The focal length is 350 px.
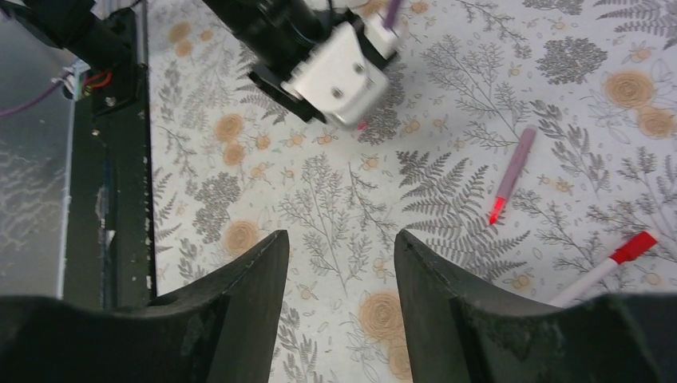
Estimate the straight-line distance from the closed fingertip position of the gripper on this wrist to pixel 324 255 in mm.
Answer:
200

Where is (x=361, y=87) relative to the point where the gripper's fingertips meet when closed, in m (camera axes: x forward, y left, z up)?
(0.059, -0.013, 0.084)

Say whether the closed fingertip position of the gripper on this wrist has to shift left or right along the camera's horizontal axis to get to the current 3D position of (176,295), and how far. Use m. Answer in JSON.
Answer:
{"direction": "left", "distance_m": 0.039}

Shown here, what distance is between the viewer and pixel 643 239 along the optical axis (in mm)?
269

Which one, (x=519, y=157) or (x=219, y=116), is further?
(x=219, y=116)

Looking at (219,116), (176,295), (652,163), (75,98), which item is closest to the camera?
(176,295)

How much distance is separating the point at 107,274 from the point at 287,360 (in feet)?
0.81

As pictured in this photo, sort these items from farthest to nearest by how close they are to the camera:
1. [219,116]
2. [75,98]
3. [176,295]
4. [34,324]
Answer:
[75,98]
[219,116]
[176,295]
[34,324]

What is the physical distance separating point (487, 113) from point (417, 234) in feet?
0.47

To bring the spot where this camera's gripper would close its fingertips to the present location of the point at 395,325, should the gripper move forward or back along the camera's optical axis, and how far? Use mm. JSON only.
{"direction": "forward", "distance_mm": 157}

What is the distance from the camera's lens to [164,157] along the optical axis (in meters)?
0.44

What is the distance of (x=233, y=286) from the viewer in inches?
3.36

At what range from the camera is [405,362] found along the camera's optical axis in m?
0.29

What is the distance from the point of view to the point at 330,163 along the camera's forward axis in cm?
37.8

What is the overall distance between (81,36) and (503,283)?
23.45 inches

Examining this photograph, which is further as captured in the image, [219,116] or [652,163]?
[219,116]

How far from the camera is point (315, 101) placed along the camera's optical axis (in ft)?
0.69

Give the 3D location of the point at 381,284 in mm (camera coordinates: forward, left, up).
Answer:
(321, -37, -83)

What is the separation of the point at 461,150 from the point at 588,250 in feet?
0.46

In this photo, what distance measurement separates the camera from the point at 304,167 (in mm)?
384

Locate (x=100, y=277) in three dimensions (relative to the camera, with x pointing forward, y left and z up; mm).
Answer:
(401, 283, -96)

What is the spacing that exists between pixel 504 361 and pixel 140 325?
5.4 centimetres

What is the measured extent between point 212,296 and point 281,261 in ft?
0.20

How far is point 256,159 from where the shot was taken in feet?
1.33

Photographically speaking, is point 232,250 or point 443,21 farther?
point 443,21

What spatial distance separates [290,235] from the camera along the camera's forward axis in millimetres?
361

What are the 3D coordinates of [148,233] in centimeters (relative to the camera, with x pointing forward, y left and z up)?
(41.0, 23.0, -4.5)
